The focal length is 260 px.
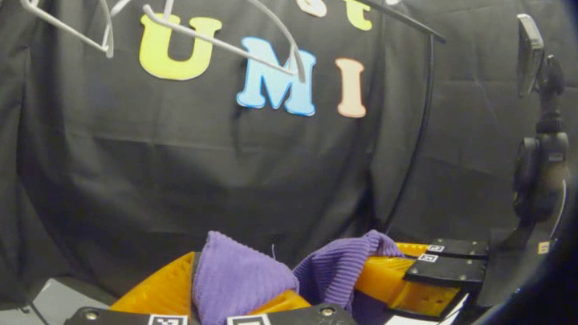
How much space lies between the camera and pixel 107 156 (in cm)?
74.2

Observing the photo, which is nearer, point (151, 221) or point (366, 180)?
point (151, 221)

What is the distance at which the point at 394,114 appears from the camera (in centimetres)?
107.7

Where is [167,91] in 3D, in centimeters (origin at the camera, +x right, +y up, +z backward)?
(-43.0, 28.6, -81.0)

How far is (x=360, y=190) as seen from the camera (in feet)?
3.461

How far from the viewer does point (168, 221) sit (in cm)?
82.7

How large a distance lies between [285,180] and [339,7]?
95.9 cm

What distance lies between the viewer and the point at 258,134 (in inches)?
36.04

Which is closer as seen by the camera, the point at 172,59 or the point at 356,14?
the point at 172,59

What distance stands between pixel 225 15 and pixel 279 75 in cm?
37.6

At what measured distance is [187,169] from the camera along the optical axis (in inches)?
33.06

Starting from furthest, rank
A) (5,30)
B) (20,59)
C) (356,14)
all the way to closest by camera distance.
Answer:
(356,14)
(20,59)
(5,30)

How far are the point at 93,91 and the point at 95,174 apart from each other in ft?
1.186

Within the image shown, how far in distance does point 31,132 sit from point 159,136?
1.811 feet

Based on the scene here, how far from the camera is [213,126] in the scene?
0.867 m

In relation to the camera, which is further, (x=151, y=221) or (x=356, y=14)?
(x=356, y=14)

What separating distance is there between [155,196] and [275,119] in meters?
0.540

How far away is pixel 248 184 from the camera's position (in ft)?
2.971

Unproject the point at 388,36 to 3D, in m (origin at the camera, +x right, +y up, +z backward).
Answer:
(0.572, 0.669, -1.111)

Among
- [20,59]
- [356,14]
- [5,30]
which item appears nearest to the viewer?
[5,30]

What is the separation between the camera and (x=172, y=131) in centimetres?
82.1

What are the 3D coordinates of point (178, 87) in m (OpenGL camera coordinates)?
(-0.391, 0.309, -0.824)

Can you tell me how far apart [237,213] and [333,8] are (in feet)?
3.693
